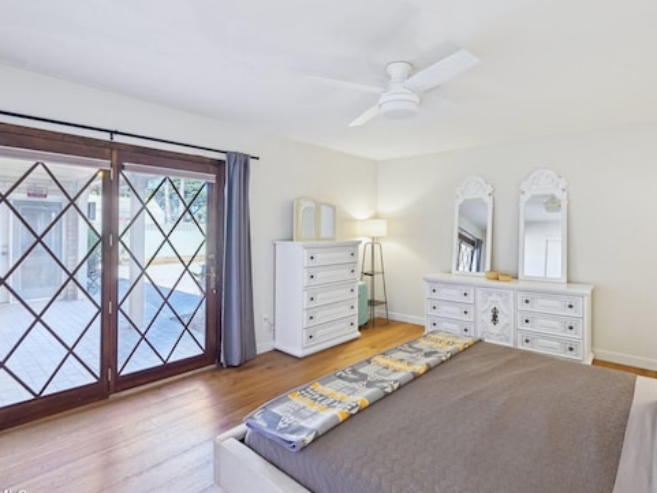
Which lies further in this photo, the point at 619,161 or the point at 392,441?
the point at 619,161

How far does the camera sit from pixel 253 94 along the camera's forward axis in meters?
3.00

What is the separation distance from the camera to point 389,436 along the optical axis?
1.53m

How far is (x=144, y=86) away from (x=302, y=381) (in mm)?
2698

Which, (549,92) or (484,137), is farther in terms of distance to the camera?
(484,137)

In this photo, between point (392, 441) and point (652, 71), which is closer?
point (392, 441)

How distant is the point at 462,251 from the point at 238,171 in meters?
2.86

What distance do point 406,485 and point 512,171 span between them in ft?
12.8

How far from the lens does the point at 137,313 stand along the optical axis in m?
3.47

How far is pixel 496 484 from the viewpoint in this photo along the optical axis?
1.21 metres

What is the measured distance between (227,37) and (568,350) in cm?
386

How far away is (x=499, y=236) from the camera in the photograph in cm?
436

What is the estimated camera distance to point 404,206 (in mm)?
5342

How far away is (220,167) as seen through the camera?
3.85 meters

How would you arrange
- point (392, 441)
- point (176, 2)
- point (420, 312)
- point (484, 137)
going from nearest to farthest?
point (392, 441)
point (176, 2)
point (484, 137)
point (420, 312)

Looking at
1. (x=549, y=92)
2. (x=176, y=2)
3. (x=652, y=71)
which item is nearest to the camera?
(x=176, y=2)

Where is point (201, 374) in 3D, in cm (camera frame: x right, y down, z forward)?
(-116, 119, 369)

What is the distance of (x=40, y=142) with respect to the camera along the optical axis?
2855mm

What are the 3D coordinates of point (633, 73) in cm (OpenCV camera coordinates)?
(204, -116, 228)

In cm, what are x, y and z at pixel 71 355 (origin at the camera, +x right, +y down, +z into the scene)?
(-192, 82, 310)

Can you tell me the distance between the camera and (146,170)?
3.39 metres

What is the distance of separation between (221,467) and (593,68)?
3124 millimetres

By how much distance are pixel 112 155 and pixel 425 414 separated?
3008 millimetres
